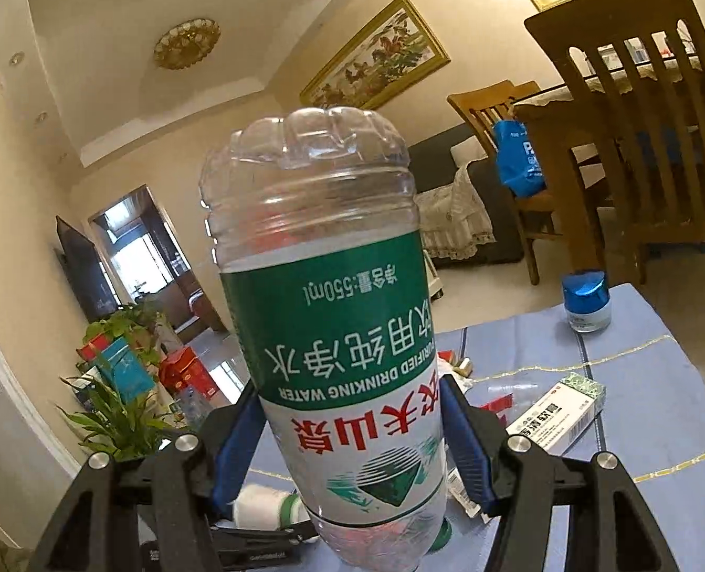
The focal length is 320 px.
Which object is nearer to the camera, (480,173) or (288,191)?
(288,191)

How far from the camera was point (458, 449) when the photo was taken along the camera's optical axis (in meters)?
0.088

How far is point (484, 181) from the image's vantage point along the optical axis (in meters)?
1.459

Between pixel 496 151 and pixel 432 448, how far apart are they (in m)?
1.333

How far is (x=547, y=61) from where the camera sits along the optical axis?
1.410 meters

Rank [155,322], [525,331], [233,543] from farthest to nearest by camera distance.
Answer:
1. [155,322]
2. [525,331]
3. [233,543]

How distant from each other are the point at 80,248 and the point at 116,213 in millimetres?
1392

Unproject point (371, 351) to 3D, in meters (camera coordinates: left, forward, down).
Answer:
(-0.005, 0.081, 0.017)

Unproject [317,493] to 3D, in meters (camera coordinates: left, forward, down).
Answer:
(0.012, 0.092, 0.070)

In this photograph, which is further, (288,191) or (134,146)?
(134,146)

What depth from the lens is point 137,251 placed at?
2925 mm

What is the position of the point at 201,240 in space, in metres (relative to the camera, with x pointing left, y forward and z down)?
(1.634, 3.205, -0.500)

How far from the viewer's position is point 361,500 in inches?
3.51

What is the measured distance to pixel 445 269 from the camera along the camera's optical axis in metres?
1.982

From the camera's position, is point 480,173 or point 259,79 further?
point 259,79

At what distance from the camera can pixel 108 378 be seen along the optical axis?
0.777 m

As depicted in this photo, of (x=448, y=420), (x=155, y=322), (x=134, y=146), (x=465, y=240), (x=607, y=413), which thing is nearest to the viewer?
(x=448, y=420)

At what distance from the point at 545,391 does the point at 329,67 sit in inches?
137.29

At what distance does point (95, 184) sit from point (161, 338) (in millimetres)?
1931

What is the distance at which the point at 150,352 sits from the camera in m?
1.035

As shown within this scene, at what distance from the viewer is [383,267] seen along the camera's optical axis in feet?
0.262

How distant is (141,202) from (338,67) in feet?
8.186

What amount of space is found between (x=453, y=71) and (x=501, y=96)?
1103mm
